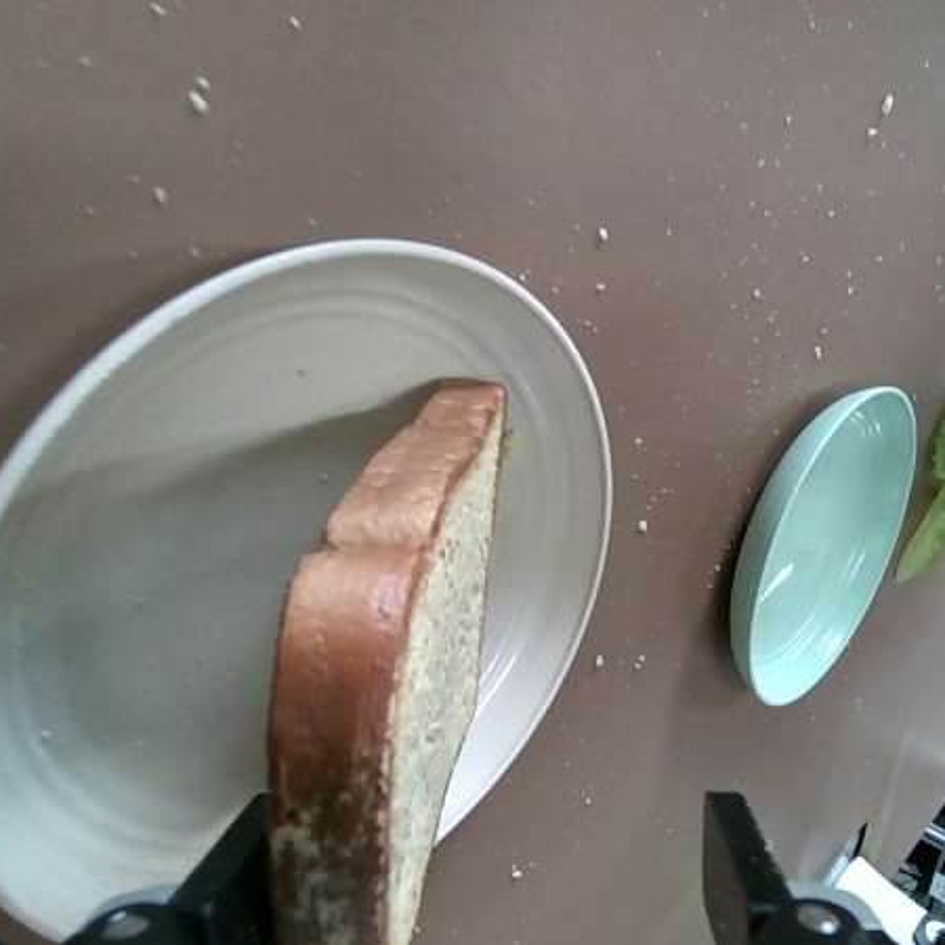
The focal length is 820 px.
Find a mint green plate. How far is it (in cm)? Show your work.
Location: (824, 530)
Edge pixels: (760, 698), (876, 390)
Apparent span = √((876 - 760)² + (698 - 390)²) = 329 px
Physical span ≈ 18.8 cm
Depth = focal length × physical span / apparent span = 820 × 18.8 / 329 = 46.9 cm
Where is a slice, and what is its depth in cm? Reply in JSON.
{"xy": [385, 607], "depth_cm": 11.7}
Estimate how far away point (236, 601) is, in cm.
20.8
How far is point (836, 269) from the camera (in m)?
0.41
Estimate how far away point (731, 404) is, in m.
0.38
